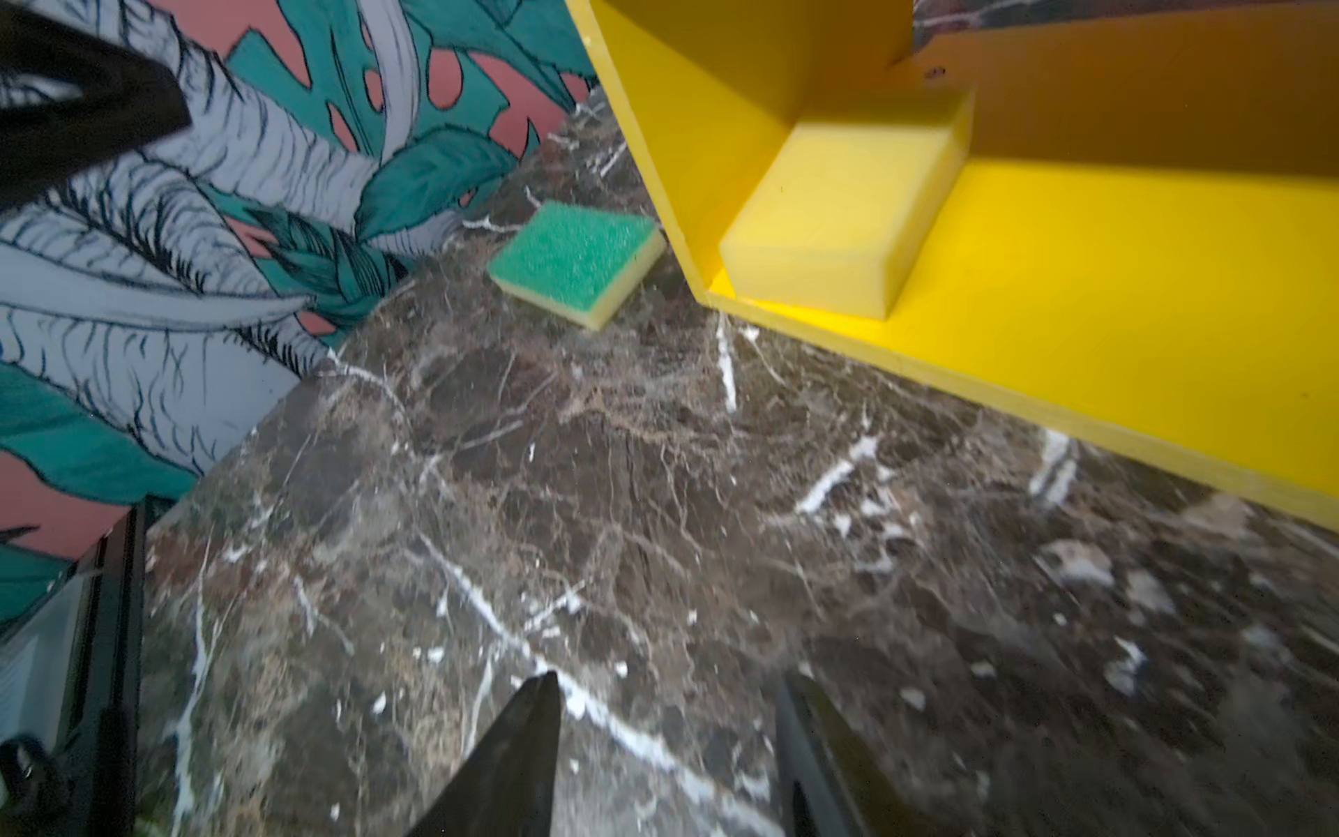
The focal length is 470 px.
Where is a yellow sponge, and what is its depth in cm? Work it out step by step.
Location: (847, 210)
Opposite edges: (791, 305), (900, 86)
Size in pixels = √((900 − 791)² + (305 − 86)²) = 245 px
Physical size ≈ 10.4 cm
Depth = focal length × physical size ÷ size in pixels = 470 × 10.4 ÷ 245 = 20.0 cm
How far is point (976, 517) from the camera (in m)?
0.151
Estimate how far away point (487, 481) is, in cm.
25.1
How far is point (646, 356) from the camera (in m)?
0.250
